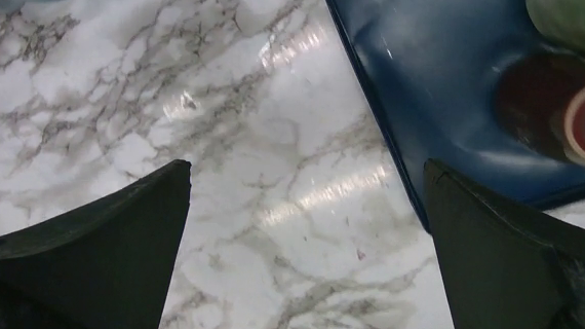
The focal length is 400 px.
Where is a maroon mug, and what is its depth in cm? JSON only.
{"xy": [561, 104], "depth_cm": 19.9}
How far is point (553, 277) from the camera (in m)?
0.07
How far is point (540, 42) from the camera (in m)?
0.27
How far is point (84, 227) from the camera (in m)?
0.09
